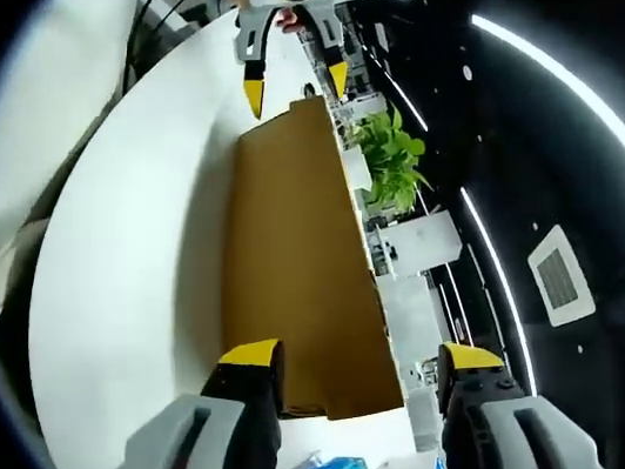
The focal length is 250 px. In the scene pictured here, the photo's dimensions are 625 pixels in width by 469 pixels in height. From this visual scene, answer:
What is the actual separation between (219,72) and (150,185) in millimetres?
208

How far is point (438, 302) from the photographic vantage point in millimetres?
5290

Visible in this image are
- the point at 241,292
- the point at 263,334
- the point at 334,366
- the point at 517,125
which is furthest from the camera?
the point at 517,125

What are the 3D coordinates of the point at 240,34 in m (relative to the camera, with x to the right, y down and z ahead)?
(-0.085, -0.201, 0.184)

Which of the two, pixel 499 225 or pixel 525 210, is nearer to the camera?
pixel 525 210

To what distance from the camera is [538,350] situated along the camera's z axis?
2.108 meters

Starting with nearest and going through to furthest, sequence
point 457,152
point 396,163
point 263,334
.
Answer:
1. point 263,334
2. point 396,163
3. point 457,152

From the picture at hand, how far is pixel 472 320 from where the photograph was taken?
171.30 inches

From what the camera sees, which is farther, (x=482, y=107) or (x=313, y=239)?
(x=482, y=107)

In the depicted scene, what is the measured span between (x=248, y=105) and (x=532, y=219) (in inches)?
123.13

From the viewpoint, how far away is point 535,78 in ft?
3.950

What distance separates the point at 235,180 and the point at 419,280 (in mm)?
1208

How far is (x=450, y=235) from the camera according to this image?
4925mm

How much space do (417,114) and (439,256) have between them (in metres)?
3.215

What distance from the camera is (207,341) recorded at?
5.79 inches

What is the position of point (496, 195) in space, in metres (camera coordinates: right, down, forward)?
(2.570, -0.562, 2.764)

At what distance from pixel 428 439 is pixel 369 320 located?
1237mm

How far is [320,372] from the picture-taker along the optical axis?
121mm

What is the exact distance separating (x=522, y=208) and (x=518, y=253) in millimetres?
697

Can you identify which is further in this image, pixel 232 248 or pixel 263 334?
pixel 232 248

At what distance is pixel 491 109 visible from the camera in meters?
2.170

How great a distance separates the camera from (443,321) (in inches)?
204.08

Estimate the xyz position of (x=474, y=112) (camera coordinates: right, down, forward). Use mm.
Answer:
(2170, -1737, 2588)
